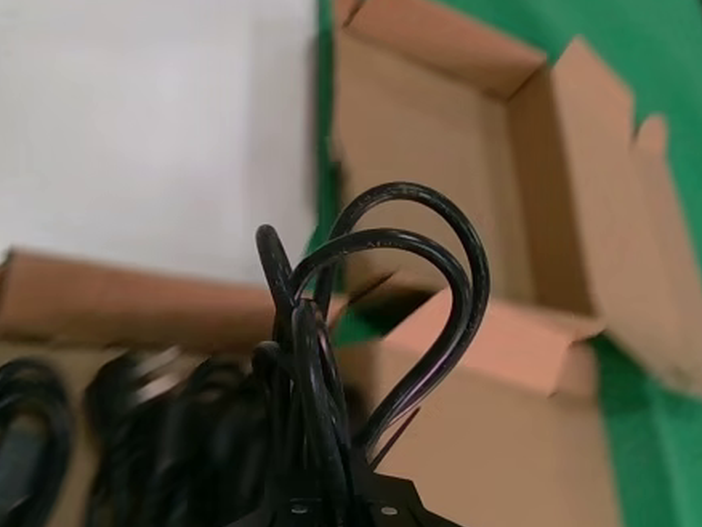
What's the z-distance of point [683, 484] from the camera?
49 centimeters
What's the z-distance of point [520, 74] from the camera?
55 centimeters
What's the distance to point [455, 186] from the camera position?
50 centimeters
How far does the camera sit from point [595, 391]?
50 centimeters
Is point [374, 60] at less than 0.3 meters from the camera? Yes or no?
no
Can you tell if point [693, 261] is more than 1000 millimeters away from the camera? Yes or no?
no
